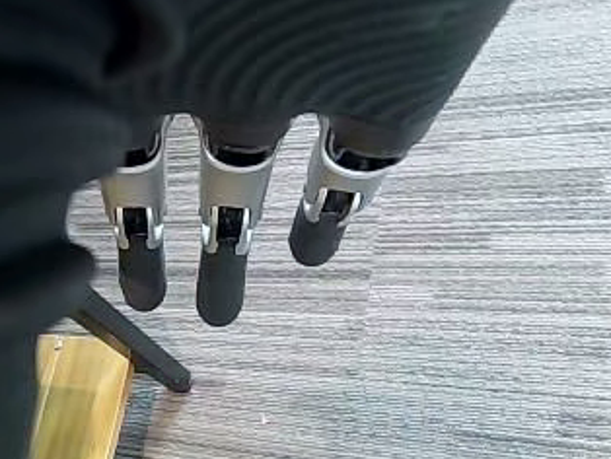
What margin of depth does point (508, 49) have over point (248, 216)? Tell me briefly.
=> Approximately 0.629 meters.
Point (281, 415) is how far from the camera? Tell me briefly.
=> It's about 0.609 meters away.
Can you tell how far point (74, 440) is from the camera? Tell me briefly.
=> Looks like 0.513 meters.
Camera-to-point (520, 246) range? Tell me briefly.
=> Point (520, 246) sits about 0.655 meters away.
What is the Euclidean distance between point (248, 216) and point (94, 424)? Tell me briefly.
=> I'd say 0.459 meters.
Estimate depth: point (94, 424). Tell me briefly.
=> About 0.523 meters.
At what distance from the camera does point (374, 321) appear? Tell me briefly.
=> I'd estimate 0.643 meters.
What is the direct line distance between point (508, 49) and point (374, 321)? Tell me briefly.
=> My estimate is 0.360 meters.
